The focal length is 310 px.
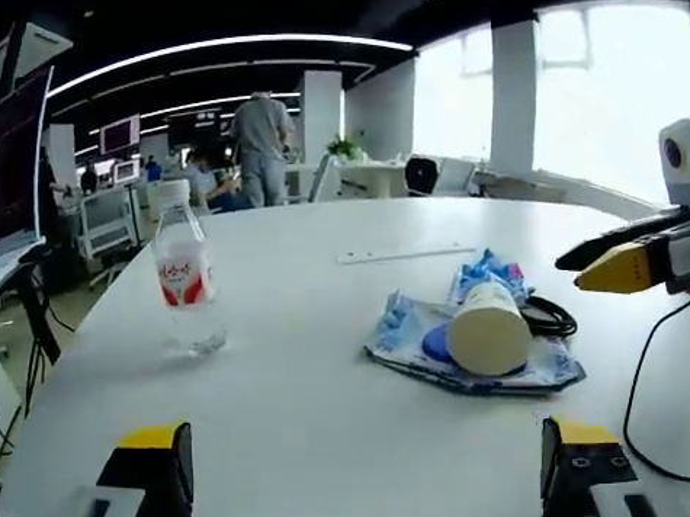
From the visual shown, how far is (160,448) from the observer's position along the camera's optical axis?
0.072 m

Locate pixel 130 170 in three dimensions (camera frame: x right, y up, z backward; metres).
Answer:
(-2.324, 1.024, -2.639)

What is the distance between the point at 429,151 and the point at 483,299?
446.2 cm

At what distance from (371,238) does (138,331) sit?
18.91 inches

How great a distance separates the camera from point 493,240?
0.662 m

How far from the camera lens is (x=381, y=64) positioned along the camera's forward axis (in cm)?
497.5

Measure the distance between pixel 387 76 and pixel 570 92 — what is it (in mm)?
3738

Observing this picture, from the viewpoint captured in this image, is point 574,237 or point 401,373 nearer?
point 401,373

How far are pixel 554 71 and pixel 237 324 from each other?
3.235 m

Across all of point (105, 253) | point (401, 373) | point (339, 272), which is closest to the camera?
point (401, 373)

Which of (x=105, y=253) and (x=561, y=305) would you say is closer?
(x=561, y=305)

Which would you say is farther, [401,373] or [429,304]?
[429,304]

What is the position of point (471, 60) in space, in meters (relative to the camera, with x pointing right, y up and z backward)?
(1.512, 2.531, -3.012)

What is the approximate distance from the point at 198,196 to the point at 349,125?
5605 mm

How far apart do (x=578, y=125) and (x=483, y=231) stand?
233.8cm

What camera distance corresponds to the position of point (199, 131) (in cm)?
286.2

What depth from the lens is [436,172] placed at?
2.415 meters

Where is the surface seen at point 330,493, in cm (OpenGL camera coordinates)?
(-1.1, -14.7, -15.3)

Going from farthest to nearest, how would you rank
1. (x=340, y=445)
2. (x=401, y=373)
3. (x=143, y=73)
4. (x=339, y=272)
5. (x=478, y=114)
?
(x=143, y=73) > (x=478, y=114) > (x=339, y=272) > (x=401, y=373) > (x=340, y=445)

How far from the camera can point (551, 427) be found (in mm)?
82

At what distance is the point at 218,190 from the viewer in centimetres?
227.0

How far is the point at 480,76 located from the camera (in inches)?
116.78

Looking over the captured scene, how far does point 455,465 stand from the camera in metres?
0.167
